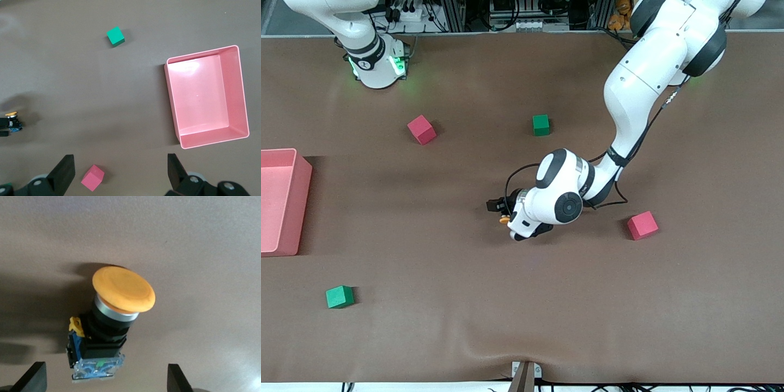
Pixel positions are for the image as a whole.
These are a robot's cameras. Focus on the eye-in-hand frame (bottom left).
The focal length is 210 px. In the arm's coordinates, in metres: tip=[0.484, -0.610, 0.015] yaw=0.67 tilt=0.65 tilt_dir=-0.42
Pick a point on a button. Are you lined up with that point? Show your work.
Button: at (108, 327)
Where the gripper would land, going straight down: (107, 375)
Offset right in the picture ≈ 0.002 m
Offset up in the picture ≈ 0.059 m
Picture right, in the arm's axes = (cos(yaw), sin(yaw)) = (cos(0.67), sin(0.67)) = (0.784, 0.621)
Picture up, in the arm's axes = (-sin(yaw), cos(yaw)) = (-0.621, 0.784)
Move = offset right × picture right + offset up × picture up = 0.002 × (0.784, 0.621) + 0.059 × (-0.621, 0.784) = (-0.035, 0.047) m
New position = tip + move = (0.484, -0.610) + (-0.035, 0.047) = (0.449, -0.563) m
Distance to move = √((-0.035)² + 0.047²) = 0.059 m
Lined up (within 0.02 m)? 0.059 ≥ 0.02, so no
